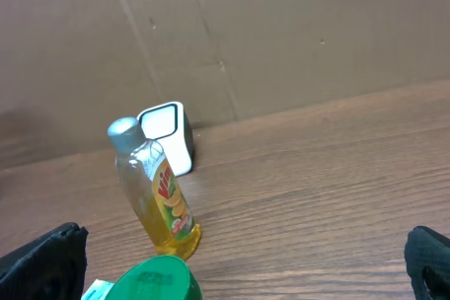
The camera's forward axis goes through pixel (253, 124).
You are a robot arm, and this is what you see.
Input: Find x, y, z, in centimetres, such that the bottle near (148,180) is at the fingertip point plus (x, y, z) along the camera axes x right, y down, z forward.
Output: (-10.3, 2.1, 22.0)
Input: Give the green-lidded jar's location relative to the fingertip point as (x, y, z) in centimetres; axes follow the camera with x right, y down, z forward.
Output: (-6.7, 7.8, 13.1)
